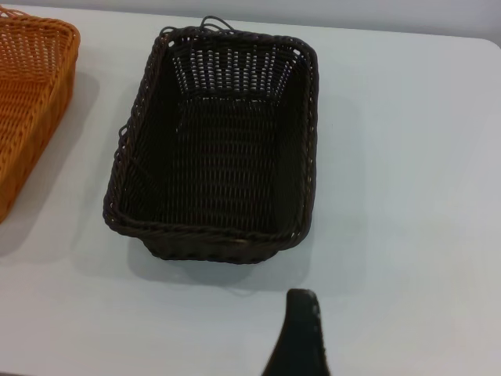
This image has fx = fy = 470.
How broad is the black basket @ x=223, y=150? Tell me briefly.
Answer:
Width-wise, the black basket @ x=223, y=150 comes in at 20.5 cm.
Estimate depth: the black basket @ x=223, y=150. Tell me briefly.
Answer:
The black basket @ x=223, y=150 sits 60.3 cm from the camera.
